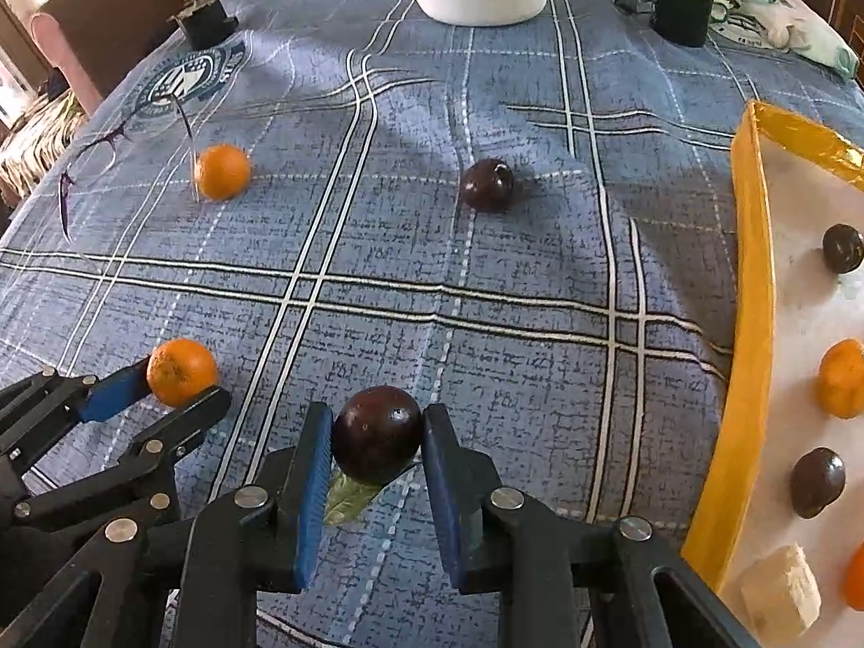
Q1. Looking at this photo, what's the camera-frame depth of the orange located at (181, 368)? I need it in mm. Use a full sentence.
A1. The orange located at (181, 368) lies at roughly 179 millimeters from the camera.

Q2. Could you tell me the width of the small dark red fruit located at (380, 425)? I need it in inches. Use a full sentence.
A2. To fit around the small dark red fruit located at (380, 425), the fingers should spread 0.9 inches.

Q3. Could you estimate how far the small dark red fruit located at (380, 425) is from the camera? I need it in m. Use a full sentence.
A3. The range from the camera to the small dark red fruit located at (380, 425) is 0.110 meters.

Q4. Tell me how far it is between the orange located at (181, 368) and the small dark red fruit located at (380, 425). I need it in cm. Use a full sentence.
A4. The real-world distance between the orange located at (181, 368) and the small dark red fruit located at (380, 425) is approximately 11.1 centimeters.

